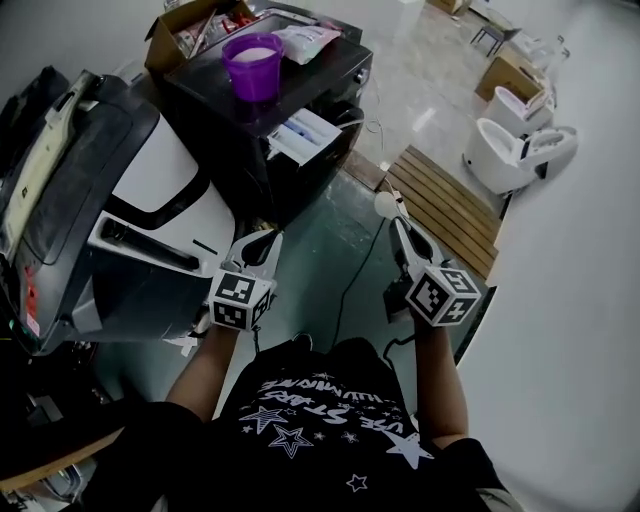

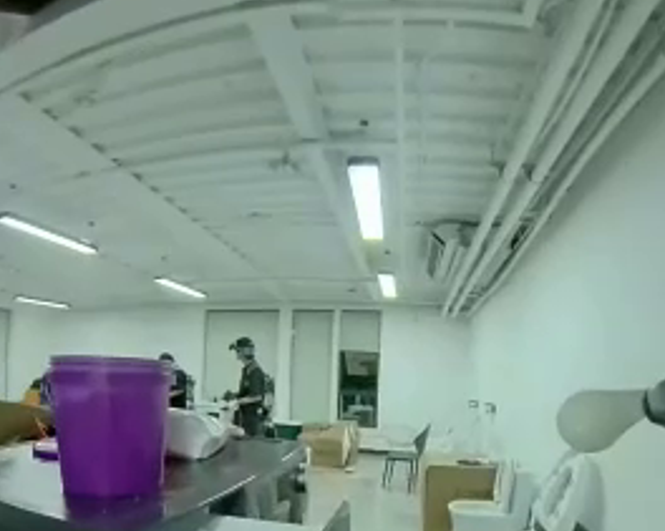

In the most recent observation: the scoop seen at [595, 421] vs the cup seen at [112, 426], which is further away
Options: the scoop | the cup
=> the cup
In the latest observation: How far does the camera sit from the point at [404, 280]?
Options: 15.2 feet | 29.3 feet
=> 15.2 feet
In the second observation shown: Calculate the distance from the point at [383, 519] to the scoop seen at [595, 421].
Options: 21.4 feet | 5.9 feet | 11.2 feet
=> 11.2 feet
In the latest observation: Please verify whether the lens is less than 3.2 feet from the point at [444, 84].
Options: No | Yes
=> No
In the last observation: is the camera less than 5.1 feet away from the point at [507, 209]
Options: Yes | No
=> No
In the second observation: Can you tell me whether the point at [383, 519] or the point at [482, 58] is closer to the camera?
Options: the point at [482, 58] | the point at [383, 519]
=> the point at [482, 58]
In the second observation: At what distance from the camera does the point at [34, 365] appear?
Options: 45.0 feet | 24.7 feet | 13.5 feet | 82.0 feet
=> 13.5 feet
